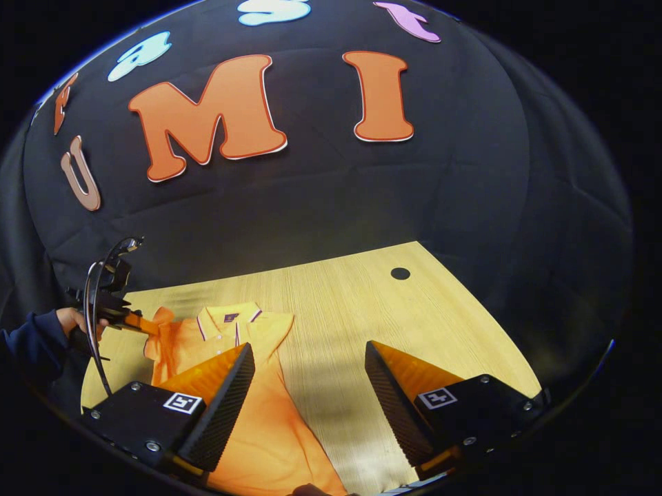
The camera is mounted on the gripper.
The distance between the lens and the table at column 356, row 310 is 50.2 cm.
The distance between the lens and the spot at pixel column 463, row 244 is 76.3 cm.
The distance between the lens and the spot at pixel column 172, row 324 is 45.8 cm.
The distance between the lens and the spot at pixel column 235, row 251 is 61.0 cm.
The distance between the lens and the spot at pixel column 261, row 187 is 50.4 cm.
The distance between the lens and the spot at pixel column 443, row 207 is 65.1 cm.
